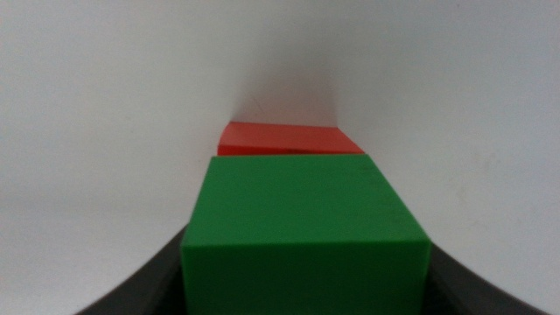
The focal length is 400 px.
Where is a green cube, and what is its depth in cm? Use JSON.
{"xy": [306, 243], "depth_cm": 8.4}
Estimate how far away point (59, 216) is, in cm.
18.4
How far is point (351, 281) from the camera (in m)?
0.087
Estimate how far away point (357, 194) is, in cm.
10.7
